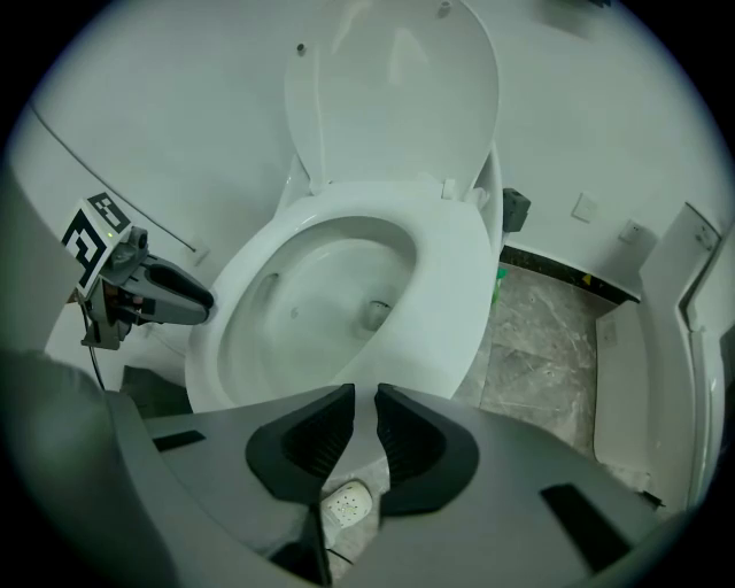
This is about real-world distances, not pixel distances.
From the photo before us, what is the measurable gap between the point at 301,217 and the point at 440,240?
241 mm

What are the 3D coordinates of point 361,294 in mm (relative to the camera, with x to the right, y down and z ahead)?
(-17, -4, 421)

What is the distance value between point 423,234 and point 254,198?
2.605 feet

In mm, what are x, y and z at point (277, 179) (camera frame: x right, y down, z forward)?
(-442, -567, 698)

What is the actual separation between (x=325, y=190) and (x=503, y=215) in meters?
0.416

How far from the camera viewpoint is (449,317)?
161 millimetres

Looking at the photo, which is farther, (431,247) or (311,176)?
(311,176)

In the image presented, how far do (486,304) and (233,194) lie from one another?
2.881ft

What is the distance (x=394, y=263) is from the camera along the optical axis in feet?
1.133

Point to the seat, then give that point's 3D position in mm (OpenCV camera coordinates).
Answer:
[459, 277], at (99, -20, 174)

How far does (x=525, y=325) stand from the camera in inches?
19.56

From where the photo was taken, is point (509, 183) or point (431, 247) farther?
point (509, 183)

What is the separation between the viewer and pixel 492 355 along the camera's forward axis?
0.478 metres

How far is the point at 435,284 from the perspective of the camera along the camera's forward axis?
0.176 metres

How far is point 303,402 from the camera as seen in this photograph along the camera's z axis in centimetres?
8.0

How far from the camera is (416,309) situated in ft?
0.540

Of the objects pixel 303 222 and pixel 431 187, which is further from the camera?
pixel 303 222

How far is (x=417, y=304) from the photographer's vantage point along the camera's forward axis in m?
0.167
